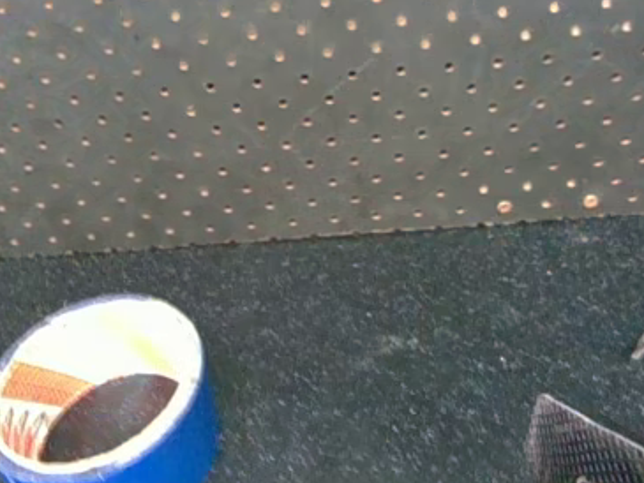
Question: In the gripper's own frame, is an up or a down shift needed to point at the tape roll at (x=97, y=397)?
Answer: down

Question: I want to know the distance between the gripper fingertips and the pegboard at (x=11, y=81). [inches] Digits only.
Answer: 11.1

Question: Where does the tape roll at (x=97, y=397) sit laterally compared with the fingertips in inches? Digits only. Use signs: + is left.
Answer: 3.3

